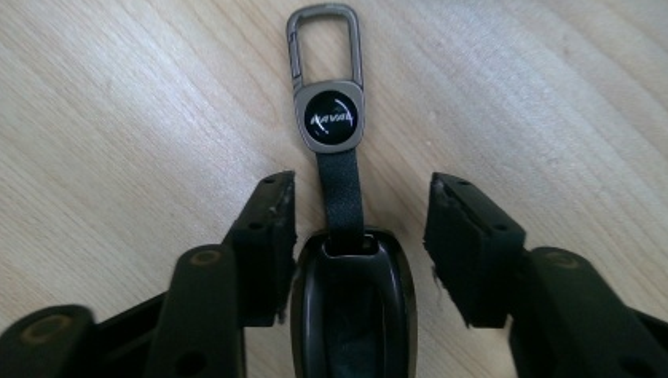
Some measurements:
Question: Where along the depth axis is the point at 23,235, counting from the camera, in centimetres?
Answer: 12.2cm.

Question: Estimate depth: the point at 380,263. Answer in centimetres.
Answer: 8.9cm.

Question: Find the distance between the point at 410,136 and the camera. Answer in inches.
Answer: 4.4in.

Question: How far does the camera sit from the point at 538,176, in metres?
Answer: 0.114m.

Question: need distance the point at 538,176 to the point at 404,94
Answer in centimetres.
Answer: 5.2cm.

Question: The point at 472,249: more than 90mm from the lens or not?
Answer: No.

